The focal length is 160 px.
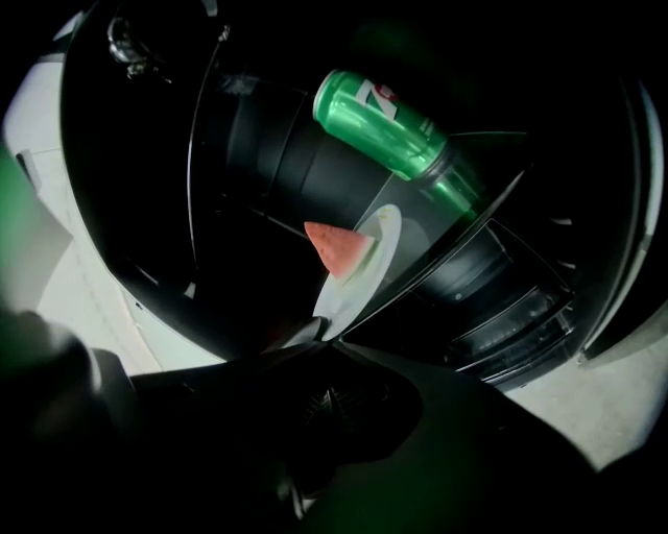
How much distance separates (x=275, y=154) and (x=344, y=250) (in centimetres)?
26.5

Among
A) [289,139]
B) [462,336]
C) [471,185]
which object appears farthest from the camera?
[462,336]

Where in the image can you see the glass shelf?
(458, 228)

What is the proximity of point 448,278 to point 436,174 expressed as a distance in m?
0.378

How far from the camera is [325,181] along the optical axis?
283 millimetres

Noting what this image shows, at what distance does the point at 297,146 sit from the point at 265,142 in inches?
2.75

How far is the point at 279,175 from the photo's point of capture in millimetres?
289

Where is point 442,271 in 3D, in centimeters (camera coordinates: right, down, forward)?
(30.0, 1.2, 38.2)

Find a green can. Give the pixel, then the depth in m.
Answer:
(391, 126), 0.097 m

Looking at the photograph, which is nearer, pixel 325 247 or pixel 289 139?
pixel 325 247

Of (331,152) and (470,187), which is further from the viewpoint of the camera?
(331,152)

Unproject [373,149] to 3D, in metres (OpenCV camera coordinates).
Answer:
(0.038, -0.111, 0.126)

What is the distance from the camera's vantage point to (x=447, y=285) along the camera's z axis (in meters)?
0.407

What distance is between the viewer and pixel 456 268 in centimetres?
36.7

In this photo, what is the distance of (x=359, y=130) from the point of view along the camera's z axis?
113 mm

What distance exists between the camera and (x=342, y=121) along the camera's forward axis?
11.0 cm

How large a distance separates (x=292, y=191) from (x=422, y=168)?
260 mm

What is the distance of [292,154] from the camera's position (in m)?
0.257

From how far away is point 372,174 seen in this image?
0.256 metres
